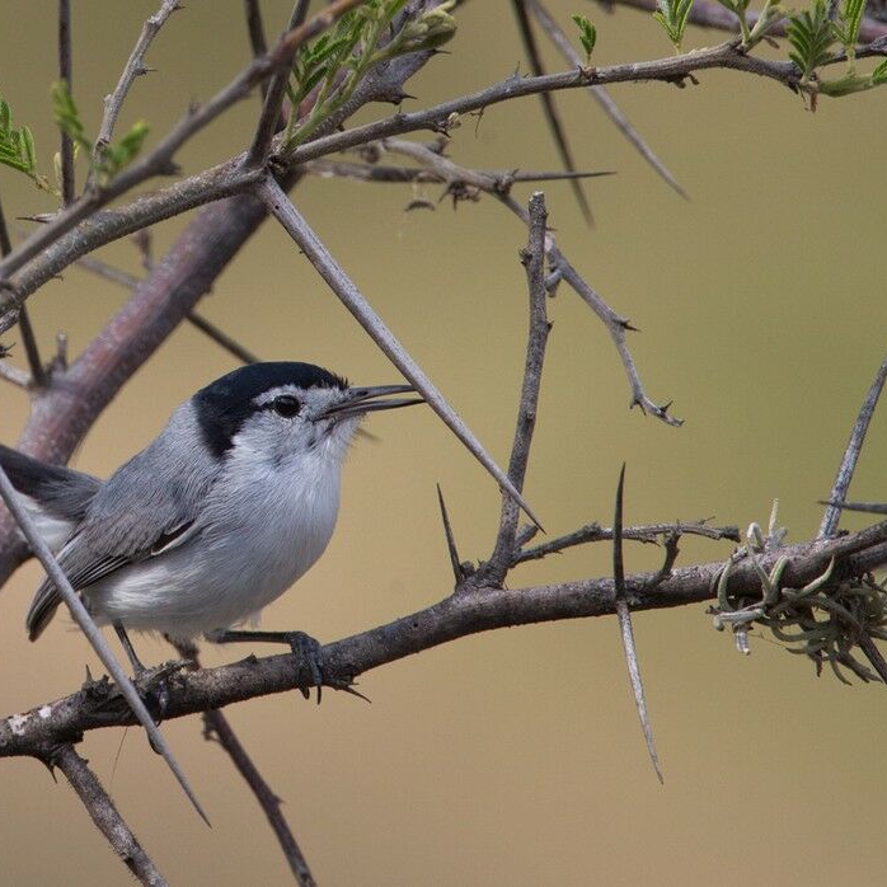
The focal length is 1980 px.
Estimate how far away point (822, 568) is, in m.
0.309
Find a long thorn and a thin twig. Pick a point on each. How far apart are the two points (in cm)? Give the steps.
Long thorn: pixel (380, 331), depth: about 30.0 cm
Thin twig: pixel (550, 83), depth: about 30.9 cm
Difference in the image plane: about 4.7 cm
Depth difference = 30.9 - 30.0 = 0.9 cm
Total distance = sqrt(difference in the image plane^2 + depth difference^2) = sqrt(4.7^2 + 0.9^2) = 4.8 cm
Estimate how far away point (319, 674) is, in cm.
34.1
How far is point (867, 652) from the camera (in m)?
0.310
